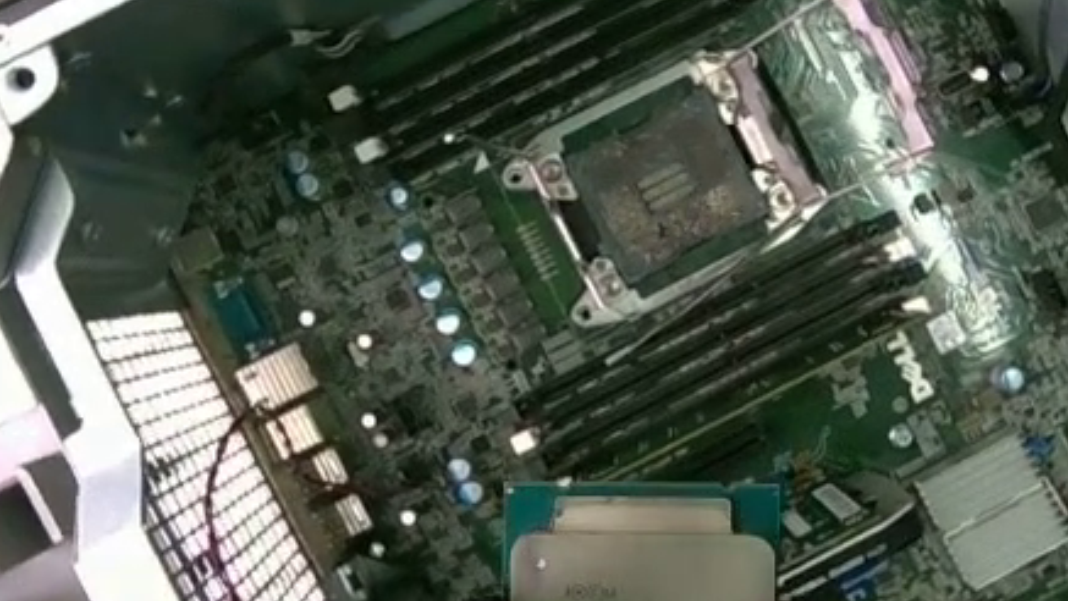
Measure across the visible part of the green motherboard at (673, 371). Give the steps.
Physical size ≈ 28.2 cm
Edges: (377, 533), (1053, 166)
Apparent size = √((1053 − 377)² + (533 − 166)²) = 769 px
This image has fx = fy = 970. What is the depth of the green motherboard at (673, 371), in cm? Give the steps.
Depth = focal length × physical size ÷ apparent size = 970 × 28.2 ÷ 769 = 35.6 cm
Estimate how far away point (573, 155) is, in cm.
35.0
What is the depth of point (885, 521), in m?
0.284
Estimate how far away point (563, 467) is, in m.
0.345
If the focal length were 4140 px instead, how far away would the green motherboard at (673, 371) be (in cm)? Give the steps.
Depth = focal length × physical size ÷ apparent size = 4140 × 28.2 ÷ 769 = 151.8 cm
